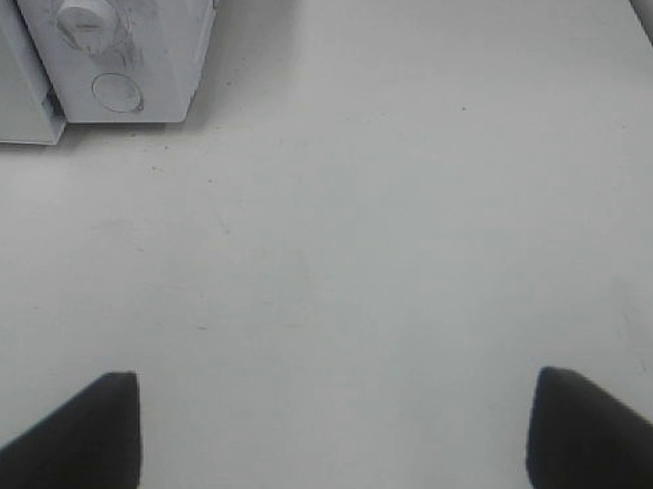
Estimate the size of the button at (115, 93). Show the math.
True size ≈ 3.6 cm
Opposite edges: (93, 93), (141, 93)
Size in pixels = 141 - 93 = 48 px
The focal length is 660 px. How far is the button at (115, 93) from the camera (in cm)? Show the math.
Depth = focal length * true size / size in pixels = 660 * 3.6 / 48 = 49.5 cm
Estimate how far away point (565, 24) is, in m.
0.626
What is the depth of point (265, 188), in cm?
49.6
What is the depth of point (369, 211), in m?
0.478
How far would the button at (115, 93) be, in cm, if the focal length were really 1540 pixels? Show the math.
Depth = focal length * true size / size in pixels = 1540 * 3.6 / 48 = 115.5 cm
